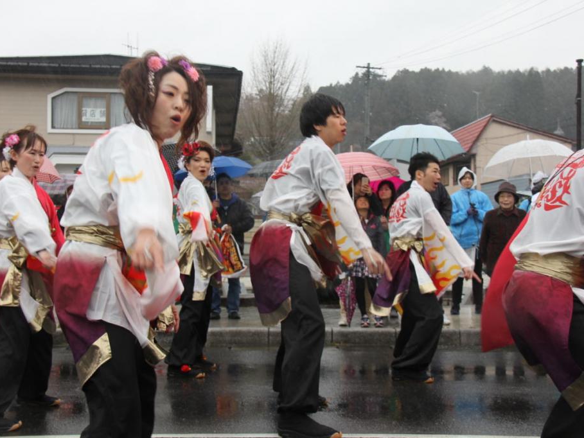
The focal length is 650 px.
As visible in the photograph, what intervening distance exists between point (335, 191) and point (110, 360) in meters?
1.92

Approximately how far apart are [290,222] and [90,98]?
1586cm

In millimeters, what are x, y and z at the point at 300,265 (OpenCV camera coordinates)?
(53, 295, 4133)

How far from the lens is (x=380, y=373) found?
5.96 metres

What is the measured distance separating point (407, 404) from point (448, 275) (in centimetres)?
150

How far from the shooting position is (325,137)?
440 cm

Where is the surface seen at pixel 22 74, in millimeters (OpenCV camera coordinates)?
(-7562, -4060, 18315)

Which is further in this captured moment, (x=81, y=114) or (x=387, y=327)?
(x=81, y=114)

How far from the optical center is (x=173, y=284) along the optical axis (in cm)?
245

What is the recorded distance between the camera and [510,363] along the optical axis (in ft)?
21.1

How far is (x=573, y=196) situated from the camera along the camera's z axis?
2770 mm

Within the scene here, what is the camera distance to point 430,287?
225 inches

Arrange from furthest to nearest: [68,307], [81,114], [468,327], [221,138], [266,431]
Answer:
1. [221,138]
2. [81,114]
3. [468,327]
4. [266,431]
5. [68,307]

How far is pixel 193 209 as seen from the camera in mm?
5662

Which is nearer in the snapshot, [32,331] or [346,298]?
[32,331]

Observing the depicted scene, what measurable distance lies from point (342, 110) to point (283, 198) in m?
0.78

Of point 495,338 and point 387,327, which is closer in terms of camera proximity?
point 495,338

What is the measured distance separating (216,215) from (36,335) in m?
2.84

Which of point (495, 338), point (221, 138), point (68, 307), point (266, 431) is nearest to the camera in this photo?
point (68, 307)

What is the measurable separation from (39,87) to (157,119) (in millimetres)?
17544

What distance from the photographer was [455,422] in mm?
4341

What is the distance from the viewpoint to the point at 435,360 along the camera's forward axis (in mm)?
6600

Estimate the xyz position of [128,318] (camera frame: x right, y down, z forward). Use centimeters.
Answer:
(-65, 40, 260)
